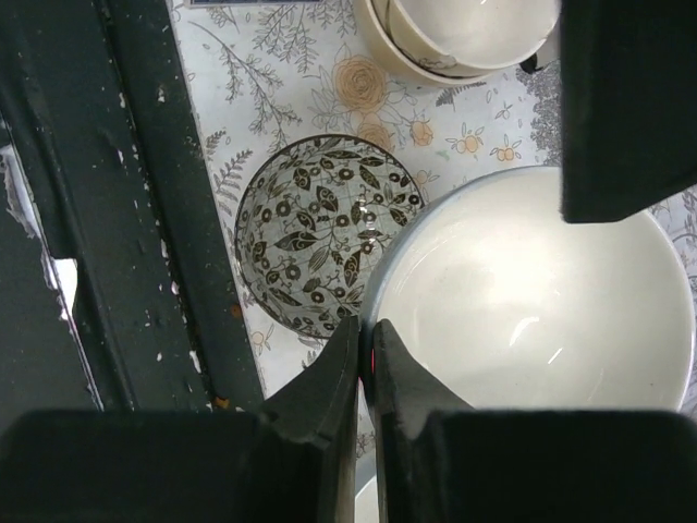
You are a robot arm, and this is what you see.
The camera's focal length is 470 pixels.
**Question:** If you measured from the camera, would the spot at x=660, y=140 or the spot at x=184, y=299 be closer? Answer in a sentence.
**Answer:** Comparing the spot at x=660, y=140 with the spot at x=184, y=299, the nearer to the camera is the spot at x=660, y=140.

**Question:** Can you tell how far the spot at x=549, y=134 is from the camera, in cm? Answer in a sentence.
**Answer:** The camera is separated from the spot at x=549, y=134 by 38.8 cm.

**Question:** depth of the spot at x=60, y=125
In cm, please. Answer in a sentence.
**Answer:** The spot at x=60, y=125 appears at a camera distance of 27.1 cm.

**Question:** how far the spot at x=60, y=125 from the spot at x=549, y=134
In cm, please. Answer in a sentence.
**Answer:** The distance of the spot at x=60, y=125 from the spot at x=549, y=134 is about 35.2 cm.

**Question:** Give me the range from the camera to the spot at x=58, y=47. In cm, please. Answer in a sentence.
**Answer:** The camera sees the spot at x=58, y=47 at a depth of 26.8 cm.

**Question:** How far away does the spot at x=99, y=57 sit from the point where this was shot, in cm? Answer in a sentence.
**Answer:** In this image, the depth of the spot at x=99, y=57 is roughly 27.5 cm.

